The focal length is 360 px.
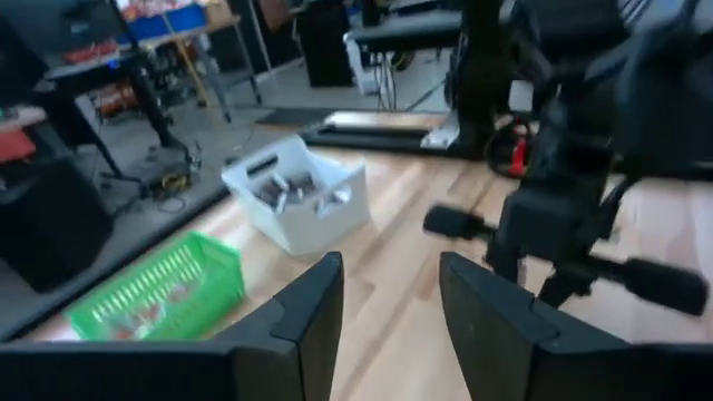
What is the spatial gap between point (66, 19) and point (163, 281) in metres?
3.097

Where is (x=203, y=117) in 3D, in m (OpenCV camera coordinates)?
(-1.961, -1.084, 4.506)

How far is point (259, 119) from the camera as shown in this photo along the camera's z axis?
4.045 m

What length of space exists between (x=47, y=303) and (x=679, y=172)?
31.30 inches

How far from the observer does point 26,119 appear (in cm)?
212.1

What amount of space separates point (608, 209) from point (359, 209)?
0.286 m

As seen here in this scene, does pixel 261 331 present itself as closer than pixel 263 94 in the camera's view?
Yes

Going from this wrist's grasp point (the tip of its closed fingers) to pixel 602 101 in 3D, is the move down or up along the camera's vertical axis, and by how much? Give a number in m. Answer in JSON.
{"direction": "up", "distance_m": 0.079}

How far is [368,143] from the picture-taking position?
0.666m

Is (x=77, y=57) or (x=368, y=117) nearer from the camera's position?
(x=368, y=117)

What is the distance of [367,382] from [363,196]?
9.14 inches

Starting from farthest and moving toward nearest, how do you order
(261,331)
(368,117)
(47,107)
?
(47,107) > (368,117) > (261,331)

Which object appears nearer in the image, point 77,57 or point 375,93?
point 77,57

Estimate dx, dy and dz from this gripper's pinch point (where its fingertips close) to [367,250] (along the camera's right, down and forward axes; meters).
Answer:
(-0.001, 0.037, 0.333)

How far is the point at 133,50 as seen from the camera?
9.031ft

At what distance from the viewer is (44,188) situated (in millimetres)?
1989

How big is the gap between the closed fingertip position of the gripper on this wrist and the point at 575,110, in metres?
0.196

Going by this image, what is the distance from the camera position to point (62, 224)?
2.056 metres

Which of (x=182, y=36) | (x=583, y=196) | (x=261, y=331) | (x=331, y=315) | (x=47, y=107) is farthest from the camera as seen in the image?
(x=182, y=36)

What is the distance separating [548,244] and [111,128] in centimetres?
557.4

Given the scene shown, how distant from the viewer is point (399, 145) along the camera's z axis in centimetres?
63.4

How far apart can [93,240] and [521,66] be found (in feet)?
8.954

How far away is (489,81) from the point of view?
0.491m

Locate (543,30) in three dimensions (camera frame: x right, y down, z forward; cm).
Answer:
(13.1, -12.4, 25.6)

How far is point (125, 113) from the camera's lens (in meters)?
4.773

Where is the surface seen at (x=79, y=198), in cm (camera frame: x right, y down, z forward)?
(-178.5, -3.2, 227.5)

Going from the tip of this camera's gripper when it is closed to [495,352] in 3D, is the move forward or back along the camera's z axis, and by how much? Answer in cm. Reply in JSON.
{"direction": "back", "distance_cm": 3.8}
